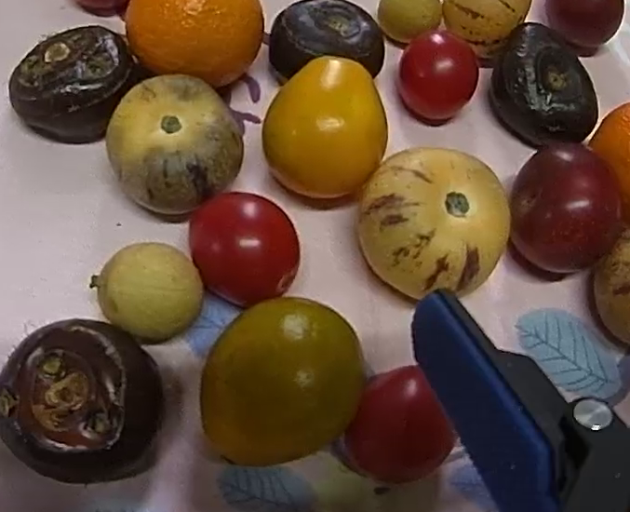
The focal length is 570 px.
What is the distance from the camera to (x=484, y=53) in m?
0.21

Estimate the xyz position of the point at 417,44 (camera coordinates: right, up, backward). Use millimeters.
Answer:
(39, 72, -191)

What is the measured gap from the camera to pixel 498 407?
0.09m

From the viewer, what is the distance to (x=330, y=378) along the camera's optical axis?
128 mm

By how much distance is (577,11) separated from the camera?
0.732 ft

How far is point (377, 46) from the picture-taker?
192 millimetres

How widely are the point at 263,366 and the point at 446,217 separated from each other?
0.209 ft

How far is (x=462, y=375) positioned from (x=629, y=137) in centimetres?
12.7

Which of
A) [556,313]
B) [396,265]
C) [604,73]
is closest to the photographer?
[396,265]

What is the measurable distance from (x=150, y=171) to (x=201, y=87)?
0.03 meters

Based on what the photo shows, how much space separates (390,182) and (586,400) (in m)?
0.09

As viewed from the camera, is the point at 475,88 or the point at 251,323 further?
the point at 475,88

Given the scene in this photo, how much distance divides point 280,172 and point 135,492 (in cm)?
9.8

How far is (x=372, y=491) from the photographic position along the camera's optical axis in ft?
0.48

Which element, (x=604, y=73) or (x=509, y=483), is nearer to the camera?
(x=509, y=483)

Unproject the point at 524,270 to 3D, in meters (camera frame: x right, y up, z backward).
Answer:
(0.071, -0.008, -0.185)

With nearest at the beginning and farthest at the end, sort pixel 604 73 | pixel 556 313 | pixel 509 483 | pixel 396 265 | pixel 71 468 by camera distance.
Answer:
1. pixel 509 483
2. pixel 71 468
3. pixel 396 265
4. pixel 556 313
5. pixel 604 73

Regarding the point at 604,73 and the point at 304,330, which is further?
the point at 604,73

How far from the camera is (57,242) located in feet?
0.52

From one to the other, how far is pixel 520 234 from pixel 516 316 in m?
0.03

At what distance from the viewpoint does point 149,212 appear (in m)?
0.17

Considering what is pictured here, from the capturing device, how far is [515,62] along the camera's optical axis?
7.78 inches

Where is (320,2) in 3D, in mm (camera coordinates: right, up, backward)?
(5, 91, -193)
